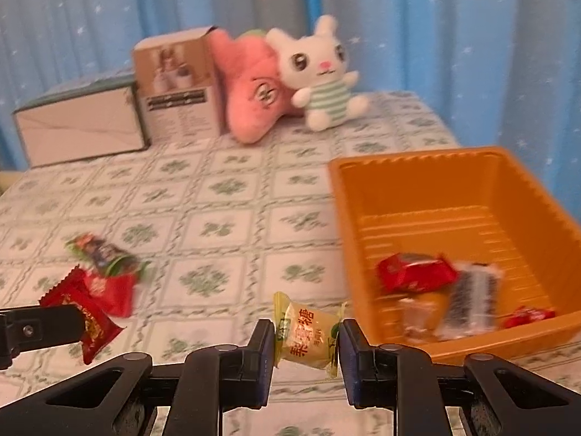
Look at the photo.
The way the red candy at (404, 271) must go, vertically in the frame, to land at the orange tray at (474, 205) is up.
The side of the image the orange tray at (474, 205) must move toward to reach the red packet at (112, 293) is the left.
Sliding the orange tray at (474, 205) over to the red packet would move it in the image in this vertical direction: down.
